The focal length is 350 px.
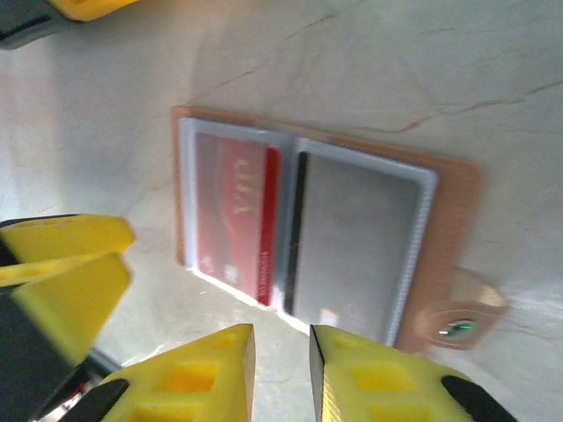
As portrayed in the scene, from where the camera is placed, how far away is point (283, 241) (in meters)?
0.167

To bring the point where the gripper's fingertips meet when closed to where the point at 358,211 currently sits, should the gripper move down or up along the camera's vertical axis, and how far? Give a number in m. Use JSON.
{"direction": "up", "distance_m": 0.035}

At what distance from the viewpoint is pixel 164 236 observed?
24.8 cm

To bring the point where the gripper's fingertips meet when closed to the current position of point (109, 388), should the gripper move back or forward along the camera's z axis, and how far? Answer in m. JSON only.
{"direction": "back", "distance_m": 0.031}

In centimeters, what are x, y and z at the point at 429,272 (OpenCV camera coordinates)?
(6.0, 2.4, 13.5)

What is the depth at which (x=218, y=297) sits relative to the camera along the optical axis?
0.755 feet

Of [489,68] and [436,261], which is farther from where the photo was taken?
[436,261]

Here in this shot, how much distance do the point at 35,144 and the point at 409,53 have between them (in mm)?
366

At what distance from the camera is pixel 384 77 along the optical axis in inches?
5.08

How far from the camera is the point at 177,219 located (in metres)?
0.234

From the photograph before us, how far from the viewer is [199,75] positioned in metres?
0.185

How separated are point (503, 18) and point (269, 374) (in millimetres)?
213

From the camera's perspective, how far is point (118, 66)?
0.226m

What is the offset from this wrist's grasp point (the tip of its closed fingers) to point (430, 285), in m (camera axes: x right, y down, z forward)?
(0.059, -0.006, 0.043)

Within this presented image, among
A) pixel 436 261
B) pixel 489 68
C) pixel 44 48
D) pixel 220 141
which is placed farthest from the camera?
pixel 44 48

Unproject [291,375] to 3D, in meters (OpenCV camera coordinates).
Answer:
(0.009, 0.099, 0.208)

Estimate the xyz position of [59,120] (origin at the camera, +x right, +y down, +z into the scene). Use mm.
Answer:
(-190, -80, 298)

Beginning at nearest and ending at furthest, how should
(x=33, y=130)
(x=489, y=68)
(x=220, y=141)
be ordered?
(x=489, y=68) < (x=220, y=141) < (x=33, y=130)

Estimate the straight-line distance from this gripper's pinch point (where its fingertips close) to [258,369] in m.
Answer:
0.150

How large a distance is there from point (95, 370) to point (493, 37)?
0.479 meters

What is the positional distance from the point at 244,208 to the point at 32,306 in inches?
3.74

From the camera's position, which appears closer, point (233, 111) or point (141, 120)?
point (233, 111)

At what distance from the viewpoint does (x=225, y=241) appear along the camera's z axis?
0.626ft

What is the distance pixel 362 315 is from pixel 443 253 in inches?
1.80

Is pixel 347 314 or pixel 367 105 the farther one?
pixel 347 314

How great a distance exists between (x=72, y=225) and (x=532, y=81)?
0.210m

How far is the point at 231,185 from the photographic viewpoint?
0.176 metres
